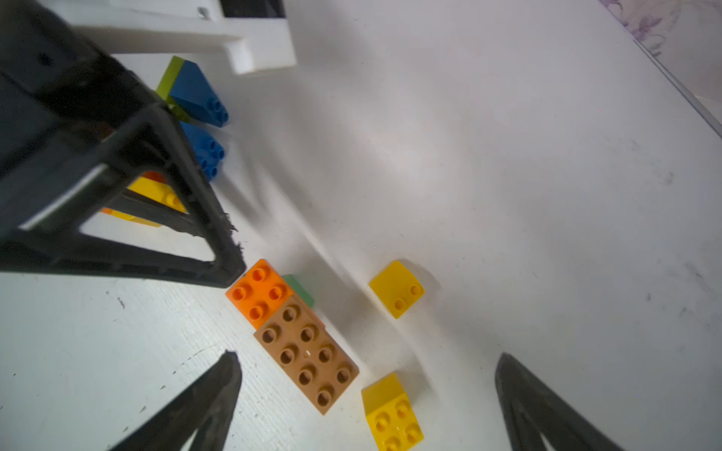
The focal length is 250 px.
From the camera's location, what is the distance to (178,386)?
0.197 metres

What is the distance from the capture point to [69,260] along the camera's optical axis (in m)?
0.091

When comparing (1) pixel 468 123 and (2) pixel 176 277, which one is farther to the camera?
(1) pixel 468 123

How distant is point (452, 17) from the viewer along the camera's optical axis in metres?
0.282

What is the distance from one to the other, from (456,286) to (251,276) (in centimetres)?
17.7

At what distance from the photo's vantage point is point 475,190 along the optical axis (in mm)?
253

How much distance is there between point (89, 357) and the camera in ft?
0.633

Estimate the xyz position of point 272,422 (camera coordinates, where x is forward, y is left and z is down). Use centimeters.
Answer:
(20.2, 7.1, 14.7)

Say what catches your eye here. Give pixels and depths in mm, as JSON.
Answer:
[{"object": "brown plate", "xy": [306, 352], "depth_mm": 157}, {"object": "orange brick", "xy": [260, 291], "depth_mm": 169}]

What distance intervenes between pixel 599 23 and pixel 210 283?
1.590 ft

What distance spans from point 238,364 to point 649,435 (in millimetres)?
373

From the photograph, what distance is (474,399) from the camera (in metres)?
0.223

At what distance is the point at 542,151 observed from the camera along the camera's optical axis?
0.887ft

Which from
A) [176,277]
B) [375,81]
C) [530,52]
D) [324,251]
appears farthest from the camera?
[530,52]

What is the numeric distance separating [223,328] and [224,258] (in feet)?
0.379

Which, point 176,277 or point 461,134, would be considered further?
point 461,134

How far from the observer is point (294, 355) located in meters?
0.155

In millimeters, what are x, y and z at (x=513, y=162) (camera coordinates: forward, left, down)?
(264, -158, -60)
